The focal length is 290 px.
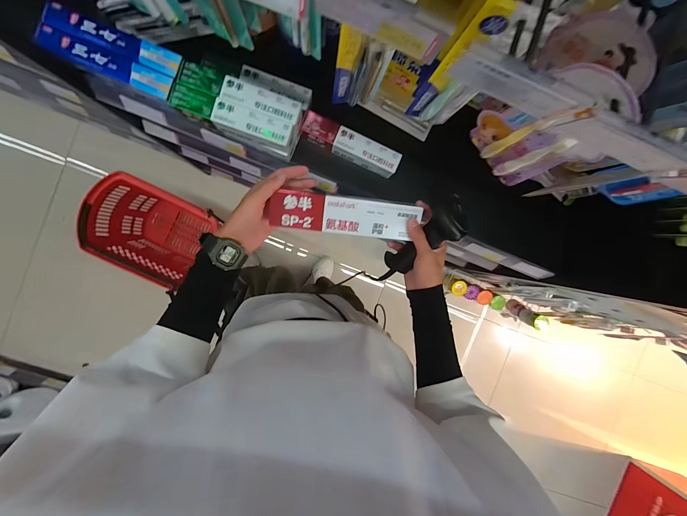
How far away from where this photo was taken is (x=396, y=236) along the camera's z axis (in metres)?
0.45

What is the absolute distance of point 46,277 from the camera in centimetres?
131.9

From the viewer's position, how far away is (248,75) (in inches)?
23.49

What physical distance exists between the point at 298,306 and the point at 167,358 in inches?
8.41

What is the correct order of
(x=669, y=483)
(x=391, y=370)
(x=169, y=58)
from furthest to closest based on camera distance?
(x=669, y=483) → (x=169, y=58) → (x=391, y=370)

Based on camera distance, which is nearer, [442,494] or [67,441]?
[442,494]

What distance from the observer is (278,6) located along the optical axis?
220 millimetres

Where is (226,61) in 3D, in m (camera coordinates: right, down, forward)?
(-0.254, -0.427, 0.632)

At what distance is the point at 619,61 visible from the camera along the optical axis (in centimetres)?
27.2

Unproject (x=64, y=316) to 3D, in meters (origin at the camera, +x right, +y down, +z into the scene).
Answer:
(-1.315, 0.274, 1.370)

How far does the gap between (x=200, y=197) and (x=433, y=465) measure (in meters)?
1.56

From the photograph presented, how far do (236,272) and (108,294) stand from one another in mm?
1477

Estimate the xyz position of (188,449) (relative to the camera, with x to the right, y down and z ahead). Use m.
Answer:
(-0.119, 0.148, 0.224)

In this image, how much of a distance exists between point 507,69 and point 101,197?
4.188 ft

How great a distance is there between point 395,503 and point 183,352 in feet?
1.00

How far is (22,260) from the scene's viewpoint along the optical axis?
4.159 ft

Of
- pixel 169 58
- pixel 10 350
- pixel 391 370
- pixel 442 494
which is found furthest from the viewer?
pixel 10 350

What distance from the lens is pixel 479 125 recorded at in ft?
1.37

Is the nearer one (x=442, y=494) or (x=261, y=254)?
(x=442, y=494)

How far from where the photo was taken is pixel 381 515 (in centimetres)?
18.8

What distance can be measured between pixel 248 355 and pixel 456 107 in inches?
16.87

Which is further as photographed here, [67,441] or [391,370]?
[391,370]

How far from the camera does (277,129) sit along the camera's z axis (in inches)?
21.88
